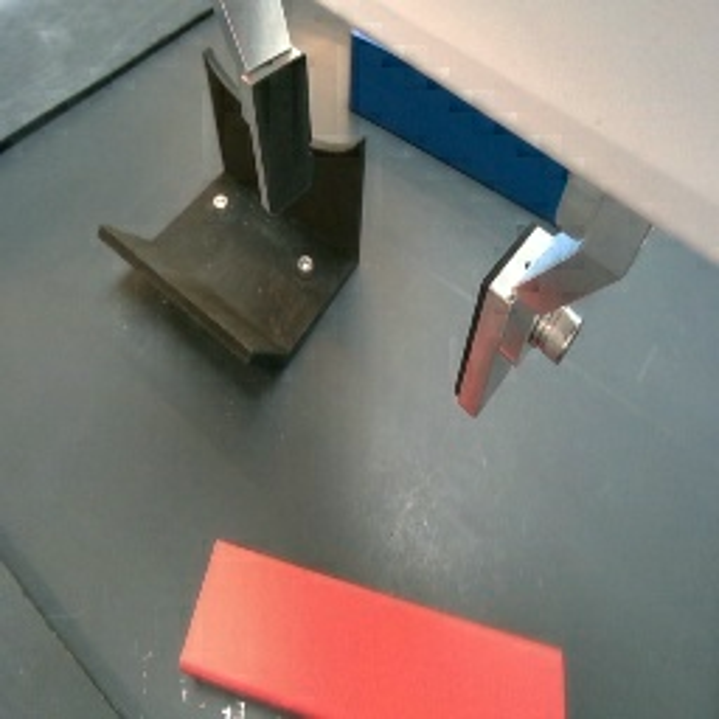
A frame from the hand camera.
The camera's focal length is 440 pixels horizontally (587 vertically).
I need to know which is nearer the camera, the spot at (231, 32) or the spot at (99, 315).
the spot at (231, 32)
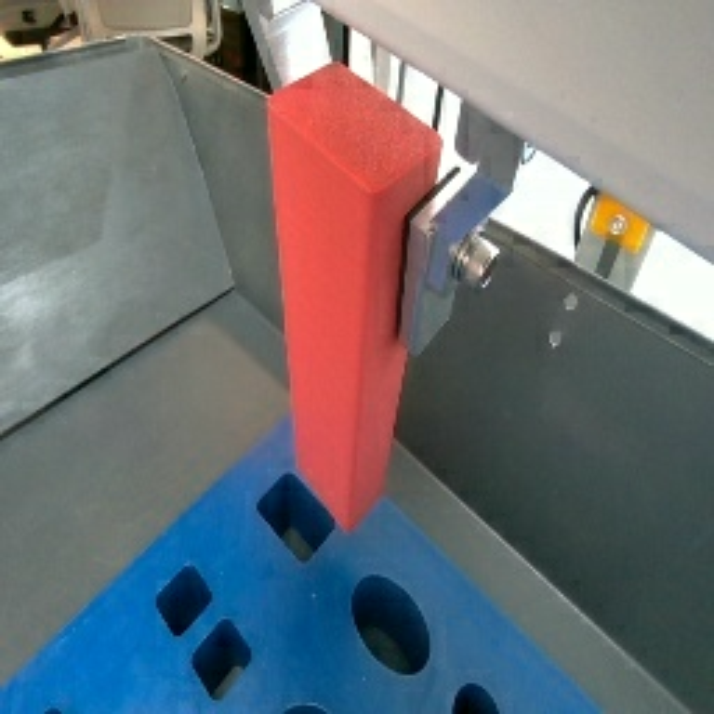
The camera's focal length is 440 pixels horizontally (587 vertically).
I need to know which is nearer the camera, the spot at (358, 140) or the spot at (160, 531).
the spot at (358, 140)
